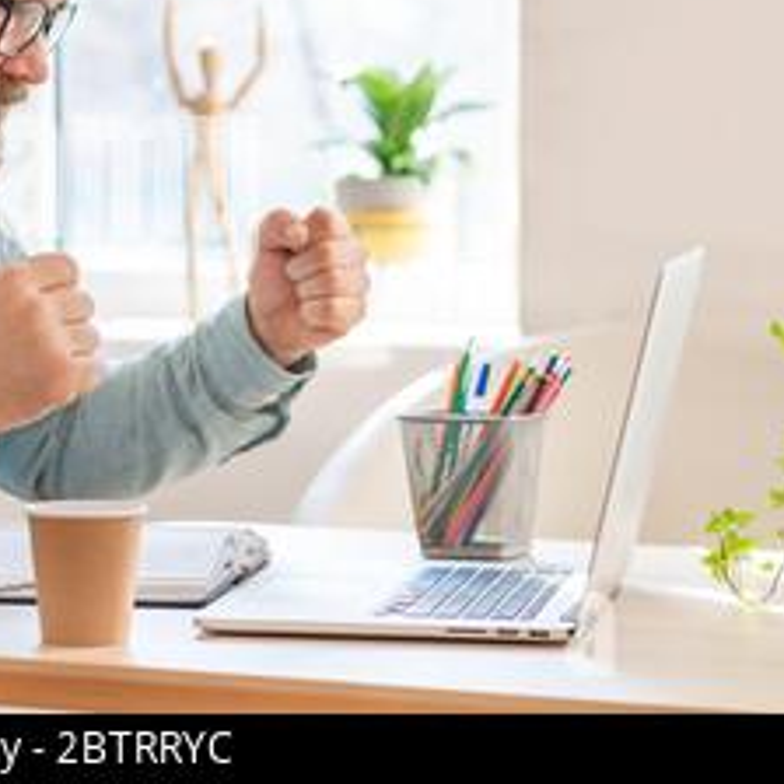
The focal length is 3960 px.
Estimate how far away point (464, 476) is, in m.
2.76
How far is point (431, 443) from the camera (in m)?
2.55
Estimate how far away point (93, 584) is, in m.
2.42
